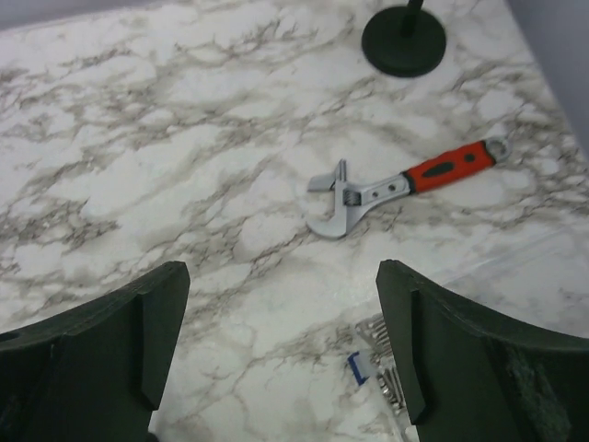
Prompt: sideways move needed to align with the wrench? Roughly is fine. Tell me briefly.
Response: I'd say 20 cm to the right.

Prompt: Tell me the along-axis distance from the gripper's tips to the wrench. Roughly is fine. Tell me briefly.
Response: Approximately 24 cm.

